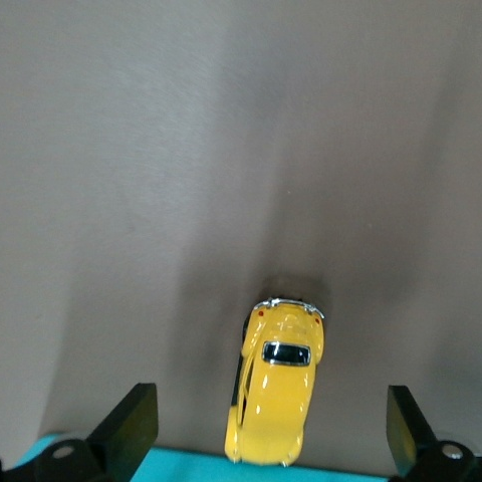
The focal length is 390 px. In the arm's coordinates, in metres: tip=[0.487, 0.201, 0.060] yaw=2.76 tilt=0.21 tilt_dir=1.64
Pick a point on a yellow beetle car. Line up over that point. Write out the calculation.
Yellow beetle car: pixel (275, 388)
Where the gripper would land: (271, 357)
Offset right in the picture ≈ 0.001 m
Offset up in the picture ≈ -0.016 m
Picture right, in the arm's axes = (cos(yaw), sin(yaw)) = (cos(2.76), sin(2.76)) = (-0.928, 0.372)
Picture up, in the arm's axes = (-sin(yaw), cos(yaw)) = (-0.372, -0.928)
Move = offset right × picture right + offset up × picture up = 0.001 × (-0.928, 0.372) + (-0.016) × (-0.372, -0.928) = (0.005, 0.015) m
Goal = tip + move = (0.487, 0.201) + (0.005, 0.015) = (0.492, 0.216) m
Distance to move = √(0.005² + 0.015²) = 0.016 m
Lined up before the move (within 0.02 m)? 0.016 < 0.02, so yes
